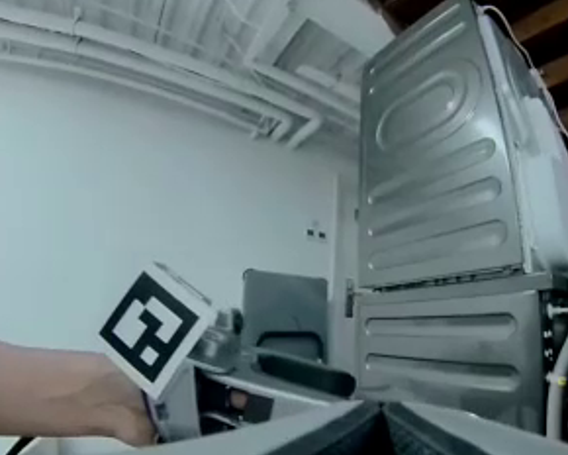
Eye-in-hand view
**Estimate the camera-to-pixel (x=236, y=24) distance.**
1.90 m

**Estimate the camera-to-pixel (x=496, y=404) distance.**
0.38 m

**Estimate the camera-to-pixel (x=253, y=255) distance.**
2.23 m

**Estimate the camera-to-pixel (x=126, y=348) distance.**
0.18 m

